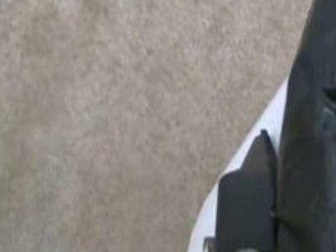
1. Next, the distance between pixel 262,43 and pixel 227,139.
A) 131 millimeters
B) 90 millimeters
A
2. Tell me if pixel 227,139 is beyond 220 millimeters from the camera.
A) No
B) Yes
B
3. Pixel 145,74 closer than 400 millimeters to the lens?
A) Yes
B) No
B
